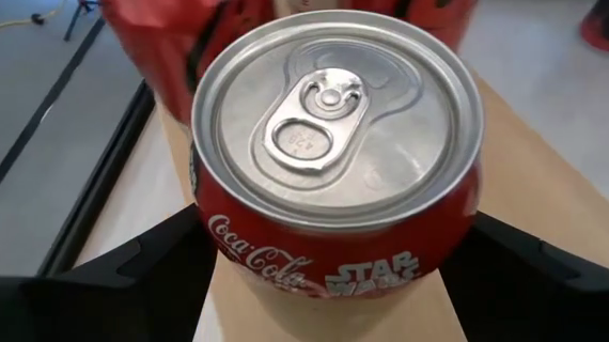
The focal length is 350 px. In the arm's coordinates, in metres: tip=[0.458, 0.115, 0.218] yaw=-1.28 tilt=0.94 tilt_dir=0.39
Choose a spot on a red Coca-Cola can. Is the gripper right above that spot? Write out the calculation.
Red Coca-Cola can: at (339, 106)
Going straight down, the gripper lands at: (308, 213)
Offset right in the picture ~ 0.009 m
Offset up in the picture ~ -0.003 m
Picture right, in the arm's axes = (cos(yaw), sin(yaw)) = (cos(-1.28), sin(-1.28)) = (0.287, -0.958)
Picture up, in the arm's axes = (-sin(yaw), cos(yaw)) = (0.958, 0.287)
Move = offset right * picture right + offset up * picture up = 0.009 * (0.287, -0.958) + (-0.003) * (0.958, 0.287) = (0.000, -0.009) m
New position = tip + move = (0.458, 0.115) + (0.000, -0.009) = (0.458, 0.106) m
Distance to move = sqrt(0.000**2 + (-0.009)**2) = 0.009 m
Lined up (within 0.02 m)? 0.009 < 0.02, so yes
